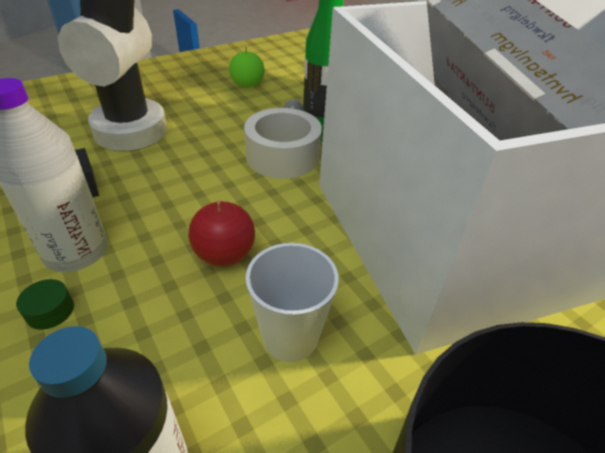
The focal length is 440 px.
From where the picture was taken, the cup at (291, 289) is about 406 mm away.
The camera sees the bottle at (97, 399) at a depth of 213 mm.
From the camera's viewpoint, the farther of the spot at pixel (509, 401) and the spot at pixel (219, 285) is the spot at pixel (219, 285).
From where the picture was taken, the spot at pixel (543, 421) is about 356 mm away.
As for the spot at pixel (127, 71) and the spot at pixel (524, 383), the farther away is the spot at pixel (127, 71).
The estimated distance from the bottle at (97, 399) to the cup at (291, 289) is 214 mm.
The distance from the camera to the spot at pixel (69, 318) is 417 mm.
